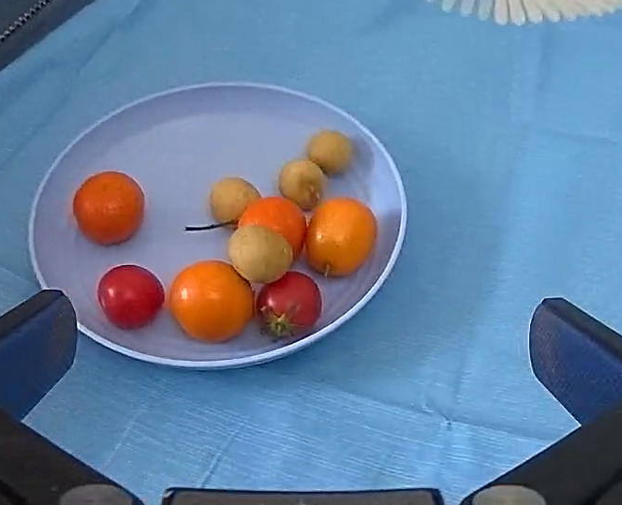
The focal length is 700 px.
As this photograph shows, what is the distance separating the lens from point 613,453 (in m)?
0.070

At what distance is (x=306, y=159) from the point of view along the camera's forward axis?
37.3 cm

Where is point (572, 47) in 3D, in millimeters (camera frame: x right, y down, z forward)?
(189, -142, 464)

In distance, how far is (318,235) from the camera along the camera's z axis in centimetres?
33.4

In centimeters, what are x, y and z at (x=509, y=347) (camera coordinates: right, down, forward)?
(9.2, 4.6, 32.0)

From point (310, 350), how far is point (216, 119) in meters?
0.163

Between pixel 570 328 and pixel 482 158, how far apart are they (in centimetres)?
30.0

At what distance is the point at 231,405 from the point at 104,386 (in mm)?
60

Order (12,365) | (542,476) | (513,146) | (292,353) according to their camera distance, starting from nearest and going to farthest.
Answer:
(542,476) < (12,365) < (292,353) < (513,146)

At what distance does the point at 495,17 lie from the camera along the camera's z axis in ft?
1.590

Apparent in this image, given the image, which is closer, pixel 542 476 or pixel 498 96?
pixel 542 476

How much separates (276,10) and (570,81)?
0.717ft

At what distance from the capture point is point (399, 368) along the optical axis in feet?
1.037

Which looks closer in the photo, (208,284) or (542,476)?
(542,476)

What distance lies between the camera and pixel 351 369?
317mm

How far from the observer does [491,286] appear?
1.130ft

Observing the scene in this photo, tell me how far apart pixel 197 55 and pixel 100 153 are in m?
0.119

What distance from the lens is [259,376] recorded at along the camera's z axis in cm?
31.5

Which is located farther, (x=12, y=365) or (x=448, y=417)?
(x=448, y=417)

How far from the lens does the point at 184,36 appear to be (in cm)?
47.9

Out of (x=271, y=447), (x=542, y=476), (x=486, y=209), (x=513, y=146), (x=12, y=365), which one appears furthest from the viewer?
(x=513, y=146)

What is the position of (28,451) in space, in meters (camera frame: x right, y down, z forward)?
(-0.030, 0.022, 0.069)

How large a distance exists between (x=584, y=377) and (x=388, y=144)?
0.313 metres
